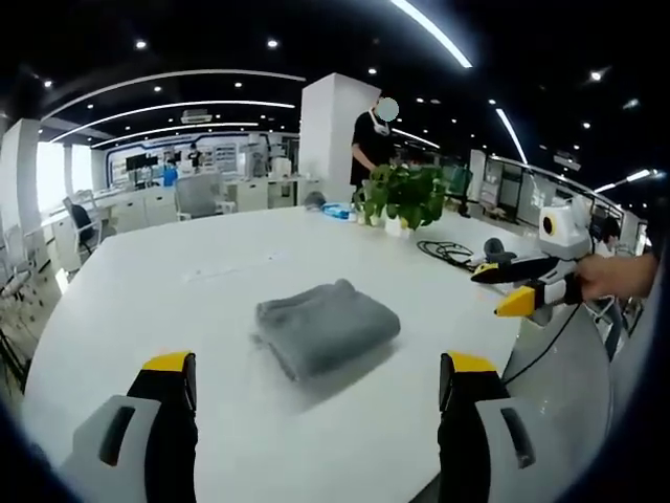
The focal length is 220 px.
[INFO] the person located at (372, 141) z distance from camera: 1.58 m
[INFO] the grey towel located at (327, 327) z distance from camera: 0.31 m
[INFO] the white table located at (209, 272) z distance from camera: 0.50 m
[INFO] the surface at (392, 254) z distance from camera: 0.70 m
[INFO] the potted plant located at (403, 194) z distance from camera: 0.75 m
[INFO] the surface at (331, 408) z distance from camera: 0.23 m
